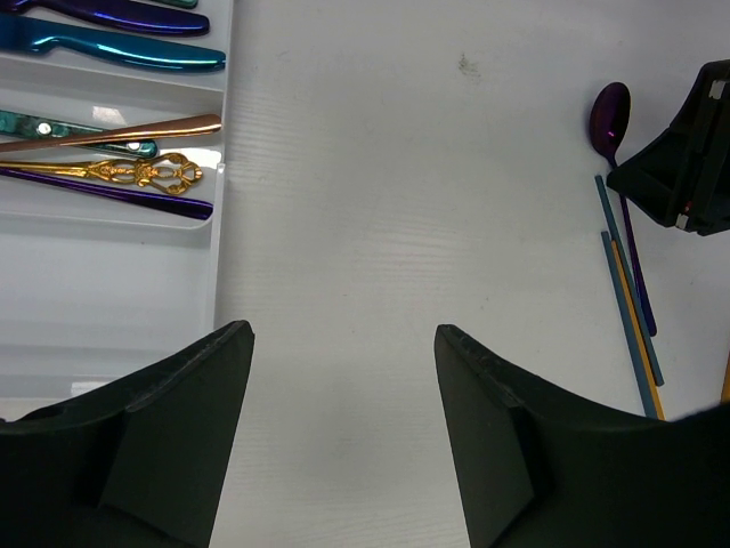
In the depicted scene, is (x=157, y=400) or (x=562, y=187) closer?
(x=157, y=400)

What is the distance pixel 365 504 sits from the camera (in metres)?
0.316

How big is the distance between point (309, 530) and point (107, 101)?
30.5cm

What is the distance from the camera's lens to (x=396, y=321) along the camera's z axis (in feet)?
1.036

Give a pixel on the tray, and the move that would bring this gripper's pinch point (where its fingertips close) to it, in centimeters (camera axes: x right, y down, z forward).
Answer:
(218, 263), offset (-8.5, -2.8, 13.4)

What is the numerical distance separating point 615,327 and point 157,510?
0.375 meters

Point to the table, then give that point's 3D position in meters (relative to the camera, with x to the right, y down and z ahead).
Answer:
[399,171], at (0.028, -0.076, 0.312)

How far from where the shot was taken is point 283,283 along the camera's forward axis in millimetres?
295

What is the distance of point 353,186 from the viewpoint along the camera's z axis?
0.304m

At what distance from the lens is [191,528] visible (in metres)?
0.099

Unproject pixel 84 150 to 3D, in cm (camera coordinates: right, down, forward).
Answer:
(-16.1, -7.7, 25.8)

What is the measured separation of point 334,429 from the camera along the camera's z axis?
308 mm

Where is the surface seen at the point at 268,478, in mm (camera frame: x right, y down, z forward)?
(-62, 133, 298)

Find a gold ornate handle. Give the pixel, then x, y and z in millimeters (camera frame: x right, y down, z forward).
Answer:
(143, 174), at (-130, -64, 266)

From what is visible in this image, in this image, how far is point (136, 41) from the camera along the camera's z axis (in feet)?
0.852

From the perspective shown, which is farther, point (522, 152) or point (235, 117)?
point (522, 152)

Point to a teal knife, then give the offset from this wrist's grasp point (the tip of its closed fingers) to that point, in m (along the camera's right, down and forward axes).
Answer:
(115, 48), offset (-0.137, -0.153, 0.108)

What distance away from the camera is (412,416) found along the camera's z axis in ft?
1.057

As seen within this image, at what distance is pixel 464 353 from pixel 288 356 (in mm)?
201

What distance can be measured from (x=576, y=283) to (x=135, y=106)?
1.103 ft
